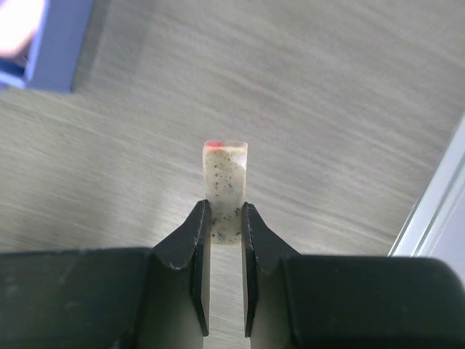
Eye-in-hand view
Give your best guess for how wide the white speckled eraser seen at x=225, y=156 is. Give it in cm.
1.8 cm

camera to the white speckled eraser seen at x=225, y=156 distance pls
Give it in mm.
127 mm

